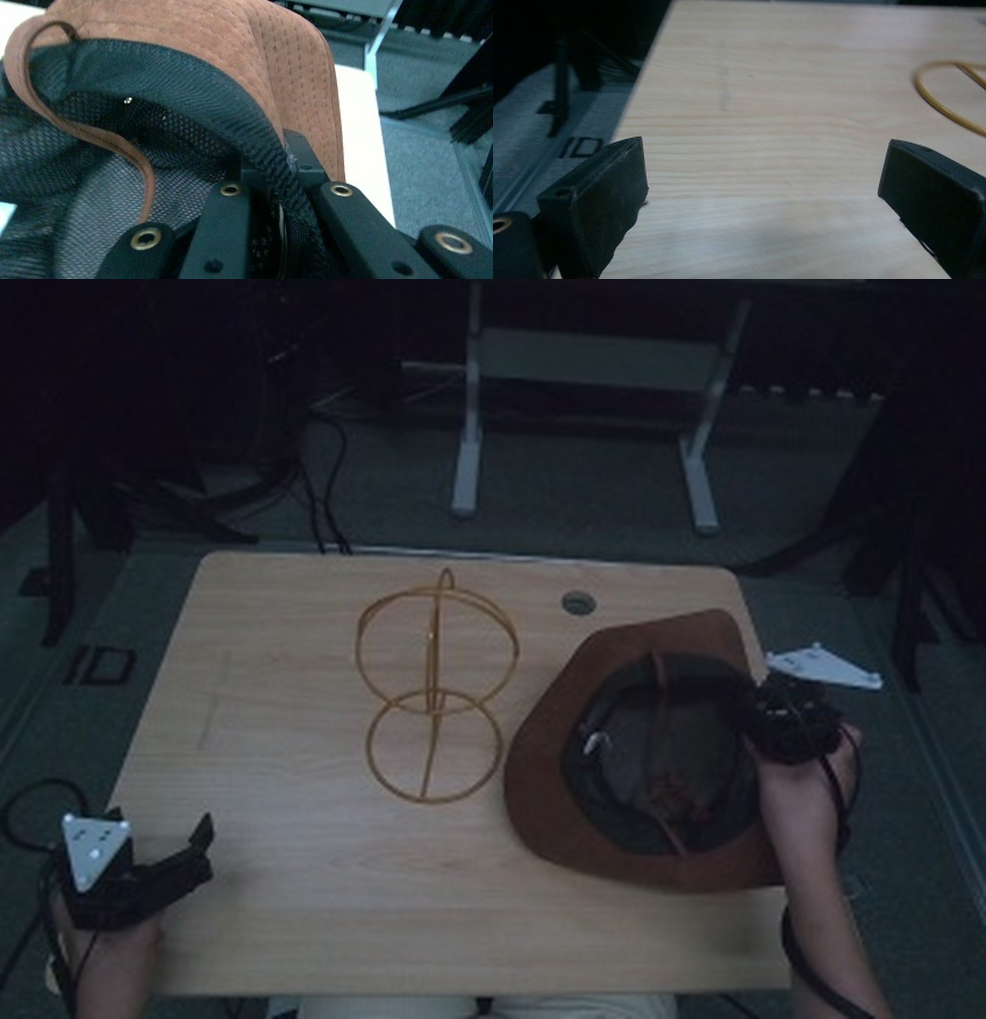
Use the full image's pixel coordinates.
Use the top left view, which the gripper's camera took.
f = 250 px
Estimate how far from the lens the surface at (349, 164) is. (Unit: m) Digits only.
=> 0.307
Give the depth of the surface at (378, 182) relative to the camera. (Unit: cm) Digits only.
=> 29.3
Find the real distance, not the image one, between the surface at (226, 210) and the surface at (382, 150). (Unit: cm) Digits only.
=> 31.5
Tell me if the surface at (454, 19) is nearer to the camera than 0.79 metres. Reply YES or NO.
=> NO
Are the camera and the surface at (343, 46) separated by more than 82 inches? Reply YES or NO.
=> NO
